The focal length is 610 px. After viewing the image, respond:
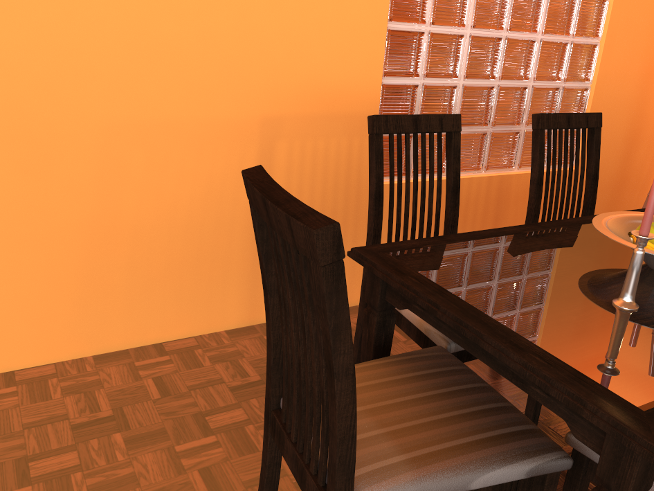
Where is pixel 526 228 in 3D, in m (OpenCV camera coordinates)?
(0.48, -0.04, 1.47)

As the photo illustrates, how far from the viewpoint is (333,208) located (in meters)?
2.13

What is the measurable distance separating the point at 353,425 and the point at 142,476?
820 mm

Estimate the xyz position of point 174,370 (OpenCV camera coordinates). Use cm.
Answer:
(-45, 37, 183)

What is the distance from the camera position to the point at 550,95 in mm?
2476

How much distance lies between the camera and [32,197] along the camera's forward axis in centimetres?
164

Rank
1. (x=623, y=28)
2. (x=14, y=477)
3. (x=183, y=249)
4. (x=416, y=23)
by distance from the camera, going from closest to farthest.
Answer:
1. (x=14, y=477)
2. (x=183, y=249)
3. (x=416, y=23)
4. (x=623, y=28)

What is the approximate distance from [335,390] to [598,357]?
410mm

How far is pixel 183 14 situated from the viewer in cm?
167

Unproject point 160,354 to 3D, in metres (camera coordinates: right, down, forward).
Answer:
(-0.51, 0.34, 1.91)

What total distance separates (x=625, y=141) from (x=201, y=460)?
2.34 meters

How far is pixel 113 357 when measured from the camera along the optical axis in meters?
1.87

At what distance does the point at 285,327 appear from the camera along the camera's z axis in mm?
962

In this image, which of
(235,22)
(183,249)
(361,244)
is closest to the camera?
(235,22)

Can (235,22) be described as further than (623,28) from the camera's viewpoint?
No

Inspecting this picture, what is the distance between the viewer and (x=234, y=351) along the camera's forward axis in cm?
195

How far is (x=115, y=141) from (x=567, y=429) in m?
1.48

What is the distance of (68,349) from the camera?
183 cm

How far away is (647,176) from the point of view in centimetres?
296

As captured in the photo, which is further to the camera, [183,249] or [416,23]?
[416,23]

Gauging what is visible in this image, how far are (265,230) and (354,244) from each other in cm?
131

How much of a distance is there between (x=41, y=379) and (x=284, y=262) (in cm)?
120

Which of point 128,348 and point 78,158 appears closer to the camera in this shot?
point 78,158
